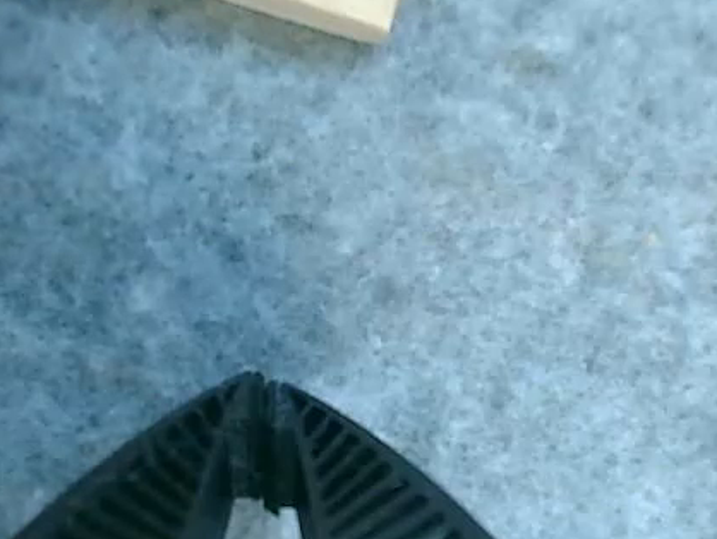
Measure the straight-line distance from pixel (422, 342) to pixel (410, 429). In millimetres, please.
15
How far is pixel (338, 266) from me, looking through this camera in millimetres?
128
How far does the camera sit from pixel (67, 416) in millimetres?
121
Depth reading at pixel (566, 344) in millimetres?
136
